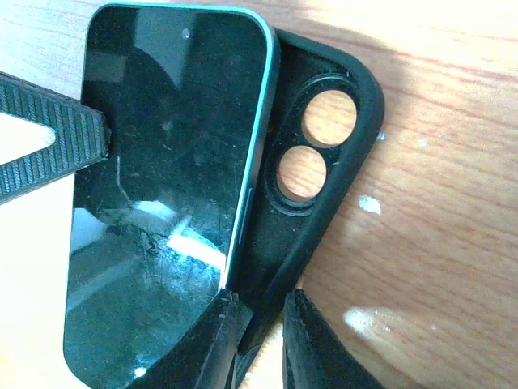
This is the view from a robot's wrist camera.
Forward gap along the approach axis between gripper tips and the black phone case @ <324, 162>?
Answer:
Around 1.6 centimetres forward.
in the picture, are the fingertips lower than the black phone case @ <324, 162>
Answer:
Yes.
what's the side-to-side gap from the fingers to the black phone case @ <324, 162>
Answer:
Something like 1.7 centimetres right.
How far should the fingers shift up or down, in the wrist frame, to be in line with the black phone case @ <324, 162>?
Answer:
You need 3.9 centimetres up.
